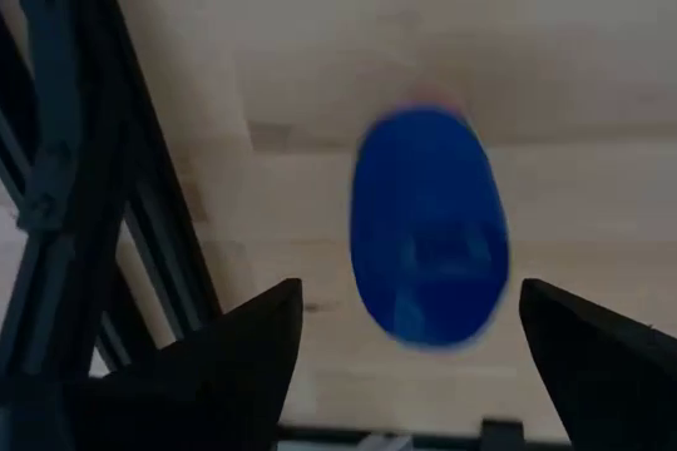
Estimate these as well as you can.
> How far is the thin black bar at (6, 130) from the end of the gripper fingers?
19.7 centimetres
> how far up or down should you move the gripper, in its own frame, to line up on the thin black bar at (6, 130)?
up 3.6 centimetres
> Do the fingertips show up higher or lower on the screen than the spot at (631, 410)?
higher
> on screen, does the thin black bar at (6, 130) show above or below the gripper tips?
above
